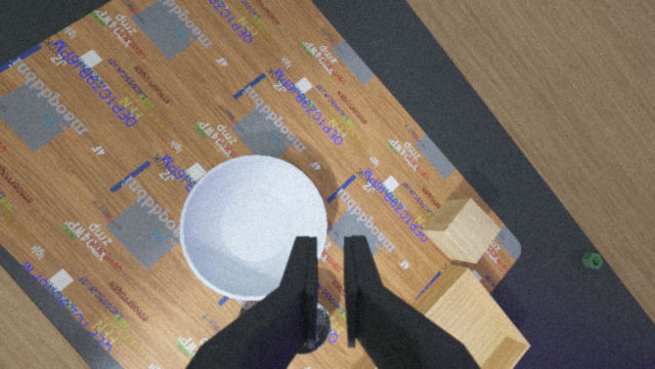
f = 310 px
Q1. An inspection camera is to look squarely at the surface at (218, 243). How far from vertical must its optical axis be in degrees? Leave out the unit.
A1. 33

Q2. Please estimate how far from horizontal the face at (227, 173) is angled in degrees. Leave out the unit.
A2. 56

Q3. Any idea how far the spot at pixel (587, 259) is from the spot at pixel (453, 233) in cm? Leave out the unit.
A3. 24

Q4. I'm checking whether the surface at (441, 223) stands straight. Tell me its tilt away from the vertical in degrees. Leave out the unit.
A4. 0

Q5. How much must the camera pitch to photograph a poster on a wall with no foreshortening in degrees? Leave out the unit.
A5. 76

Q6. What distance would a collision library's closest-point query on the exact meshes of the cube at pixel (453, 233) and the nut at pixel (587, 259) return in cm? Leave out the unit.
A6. 17

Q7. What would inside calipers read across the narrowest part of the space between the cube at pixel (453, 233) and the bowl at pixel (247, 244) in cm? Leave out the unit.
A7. 13

